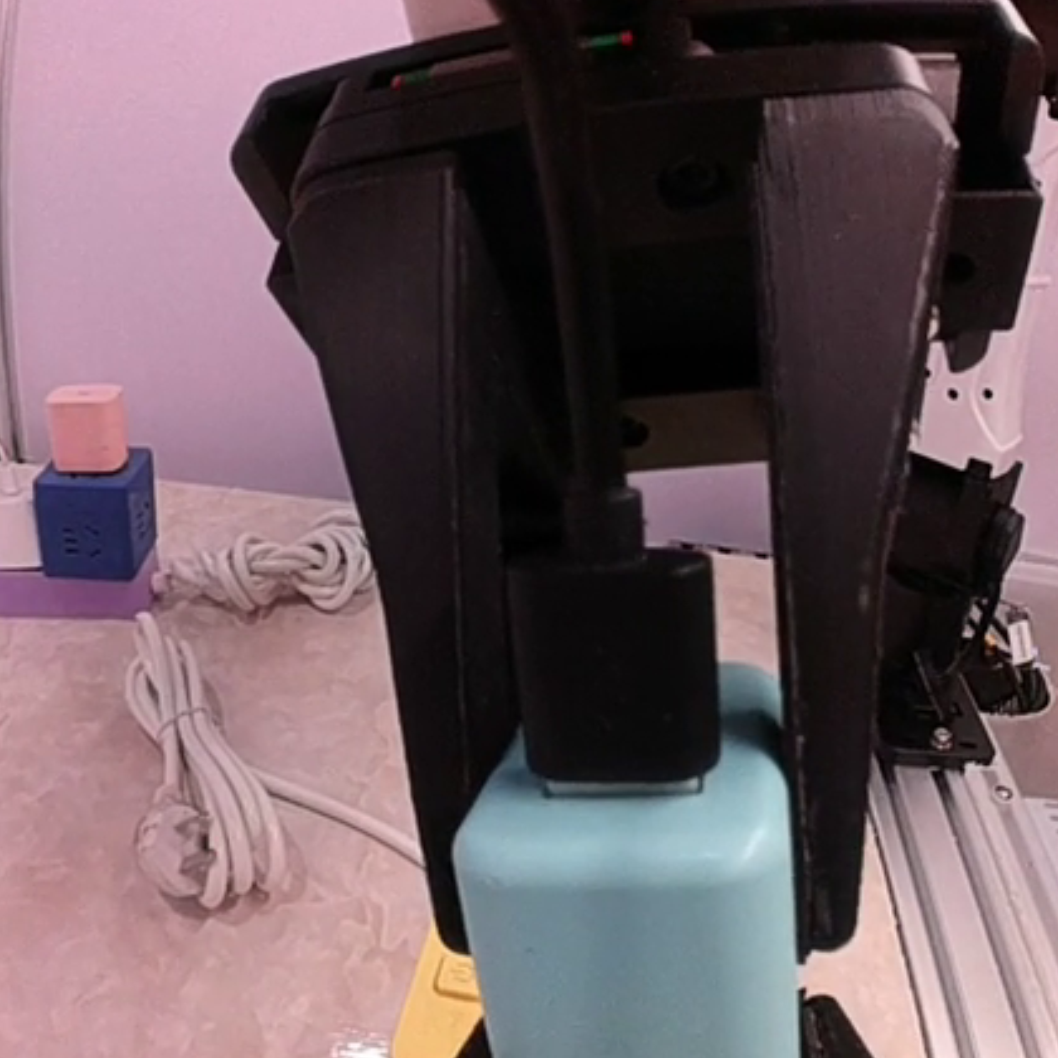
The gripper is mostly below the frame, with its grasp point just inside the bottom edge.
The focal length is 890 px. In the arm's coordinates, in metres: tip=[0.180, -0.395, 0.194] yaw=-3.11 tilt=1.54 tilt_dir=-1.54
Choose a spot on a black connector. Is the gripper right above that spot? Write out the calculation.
Black connector: at (610, 638)
Going straight down, the gripper lands at: (656, 1036)
Gap right in the picture ≈ -0.010 m
Gap up in the picture ≈ -0.006 m, ignoring height (the point only appears above the landing spot because of the viewpoint)
Picture right, in the arm's axes = (cos(yaw), sin(yaw)) = (cos(-3.11), sin(-3.11)) = (-1.000, -0.032)
Picture up, in the arm's axes = (-sin(yaw), cos(yaw)) = (0.032, -1.000)
Move = gap right × picture right + gap up × picture up = -0.010 × (-1.000, -0.032) + (-0.006) × (0.032, -1.000) = (0.010, 0.006) m
Goal = tip + move = (0.180, -0.395) + (0.010, 0.006) = (0.190, -0.389) m
Length of the move = √(0.010² + 0.006²) = 0.012 m
Lined up (within 0.02 m)? 0.012 < 0.02, so yes
